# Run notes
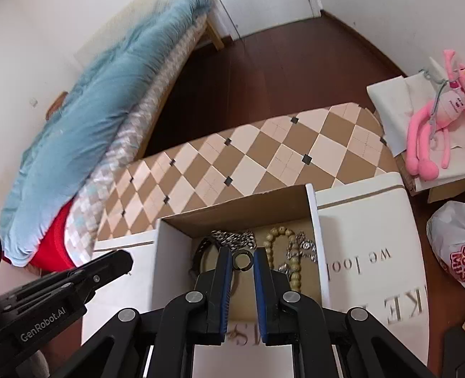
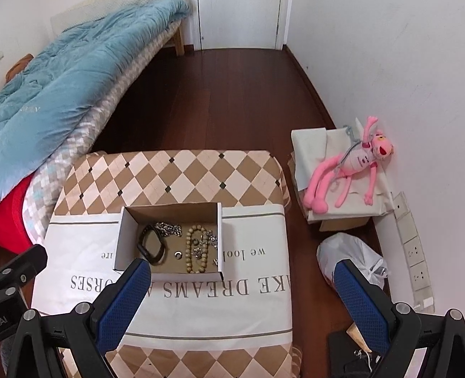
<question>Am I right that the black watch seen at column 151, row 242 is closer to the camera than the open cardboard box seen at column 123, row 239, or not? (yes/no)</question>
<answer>No.</answer>
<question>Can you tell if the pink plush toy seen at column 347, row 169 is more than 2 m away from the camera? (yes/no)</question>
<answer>No.</answer>
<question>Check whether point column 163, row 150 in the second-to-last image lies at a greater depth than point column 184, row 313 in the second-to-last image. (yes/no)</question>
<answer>Yes.</answer>
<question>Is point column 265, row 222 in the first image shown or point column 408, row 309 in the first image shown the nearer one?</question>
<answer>Point column 408, row 309 in the first image shown.</answer>
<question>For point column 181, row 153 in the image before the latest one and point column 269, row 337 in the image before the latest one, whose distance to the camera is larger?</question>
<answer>Point column 181, row 153 in the image before the latest one.</answer>
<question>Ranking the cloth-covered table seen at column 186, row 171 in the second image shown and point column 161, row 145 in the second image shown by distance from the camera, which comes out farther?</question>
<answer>Point column 161, row 145 in the second image shown.</answer>
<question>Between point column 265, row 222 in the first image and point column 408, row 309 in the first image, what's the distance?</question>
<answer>About 0.200 m.</answer>
